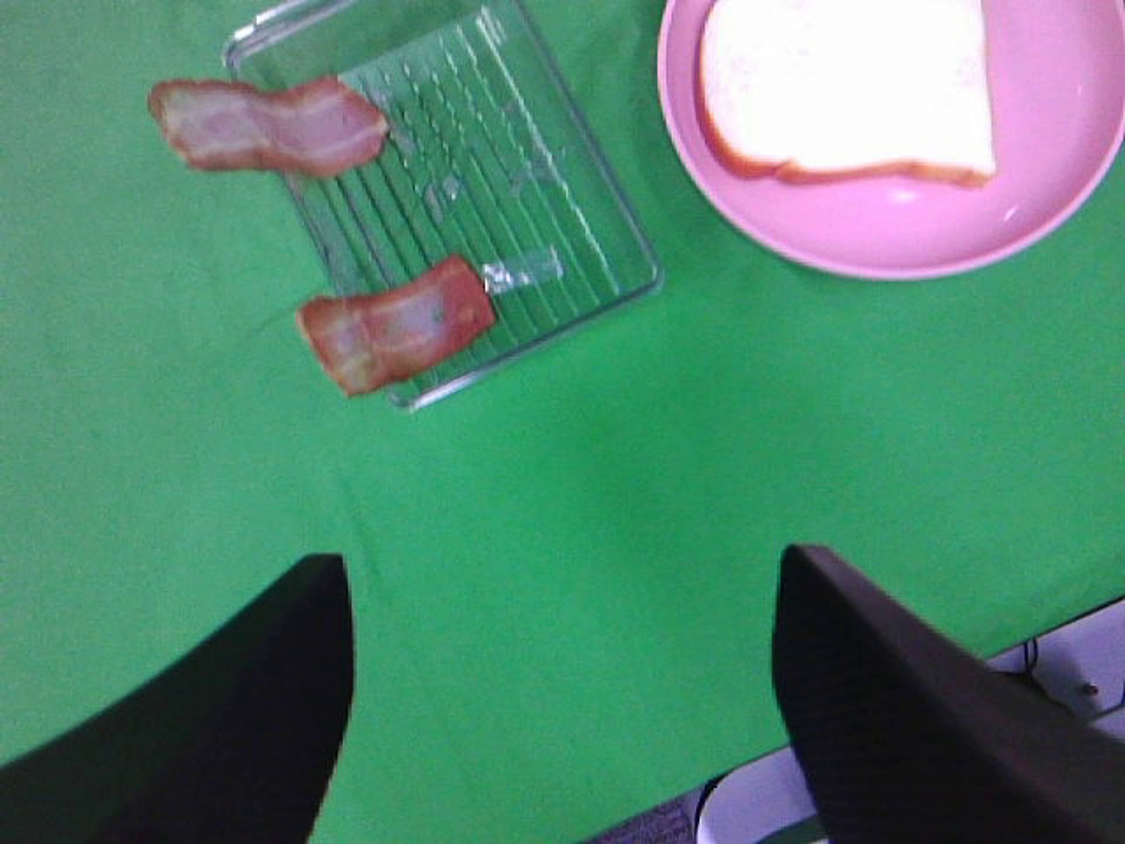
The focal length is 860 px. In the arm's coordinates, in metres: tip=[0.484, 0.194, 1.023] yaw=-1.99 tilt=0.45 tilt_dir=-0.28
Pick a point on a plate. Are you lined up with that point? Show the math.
Plate: pixel (1057, 51)
Going straight down, the gripper lands at: (585, 501)
Error right in the image ≈ 0.220 m
Error up in the image ≈ 0.214 m
Image right, in the arm's axes = (cos(yaw), sin(yaw)) = (cos(-1.99), sin(-1.99)) = (-0.407, -0.913)
Image up, in the arm's axes = (-sin(yaw), cos(yaw)) = (0.913, -0.407)
Move = error right × image right + error up × image up = 0.220 × (-0.407, -0.913) + 0.214 × (0.913, -0.407) = (0.106, -0.288) m
Goal = tip + move = (0.484, 0.194) + (0.106, -0.288) = (0.590, -0.094) m
Distance to move = √(0.106² + (-0.288)²) = 0.307 m
Lined up (within 0.02 m)? 0.307 ≥ 0.02, so no
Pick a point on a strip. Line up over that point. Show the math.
Strip: pixel (319, 130)
Going straight down, the gripper lands at: (585, 501)
Error right in the image ≈ -0.134 m
Error up in the image ≈ 0.181 m
Image right, in the arm's axes = (cos(yaw), sin(yaw)) = (cos(-1.99), sin(-1.99)) = (-0.407, -0.913)
Image up, in the arm's axes = (-sin(yaw), cos(yaw)) = (0.913, -0.407)
Move = error right × image right + error up × image up = -0.134 × (-0.407, -0.913) + 0.181 × (0.913, -0.407) = (0.220, 0.049) m
Goal = tip + move = (0.484, 0.194) + (0.220, 0.049) = (0.704, 0.243) m
Distance to move = √(0.220² + 0.049²) = 0.225 m
Lined up already (within 0.02 m)? 0.225 ≥ 0.02, so no
